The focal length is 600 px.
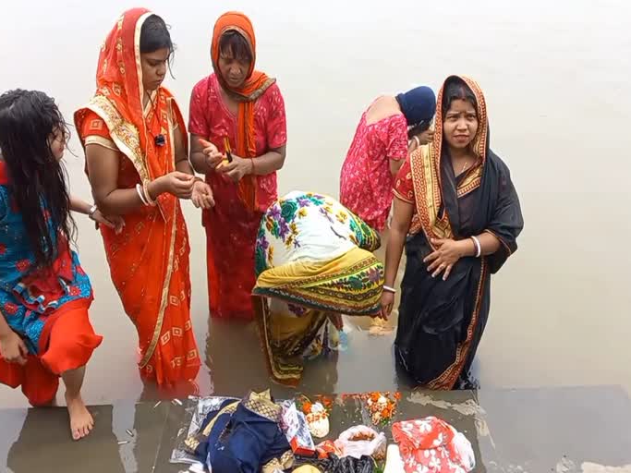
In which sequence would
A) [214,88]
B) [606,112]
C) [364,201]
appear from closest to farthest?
[214,88]
[364,201]
[606,112]

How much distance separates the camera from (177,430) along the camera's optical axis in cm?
245

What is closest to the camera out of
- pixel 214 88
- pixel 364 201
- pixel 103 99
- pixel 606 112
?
pixel 103 99

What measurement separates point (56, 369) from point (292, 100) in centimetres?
461

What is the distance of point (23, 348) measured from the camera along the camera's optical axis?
2.26 meters

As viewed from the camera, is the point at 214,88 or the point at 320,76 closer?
the point at 214,88

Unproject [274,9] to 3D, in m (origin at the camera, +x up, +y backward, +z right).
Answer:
(3.31, -8.73, -0.59)

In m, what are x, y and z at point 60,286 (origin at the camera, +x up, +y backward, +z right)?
(-0.19, -2.31, -0.98)

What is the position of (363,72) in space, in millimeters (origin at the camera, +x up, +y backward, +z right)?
(1921, -7006, 563)

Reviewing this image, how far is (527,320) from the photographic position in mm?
3669

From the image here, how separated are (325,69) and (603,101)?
3118mm

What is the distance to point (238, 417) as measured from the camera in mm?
2282

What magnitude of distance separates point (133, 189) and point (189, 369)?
96 centimetres

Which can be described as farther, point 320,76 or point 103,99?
point 320,76

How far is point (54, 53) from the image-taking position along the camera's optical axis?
6.95 meters

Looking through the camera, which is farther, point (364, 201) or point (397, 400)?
point (364, 201)

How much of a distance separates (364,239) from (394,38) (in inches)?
243

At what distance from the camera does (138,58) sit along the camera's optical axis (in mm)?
2296

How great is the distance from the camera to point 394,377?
10.1 feet

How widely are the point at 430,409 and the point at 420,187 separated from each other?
0.96 metres

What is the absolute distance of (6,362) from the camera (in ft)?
7.72

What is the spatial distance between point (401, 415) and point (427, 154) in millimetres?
1116

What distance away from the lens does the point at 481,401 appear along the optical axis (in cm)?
263
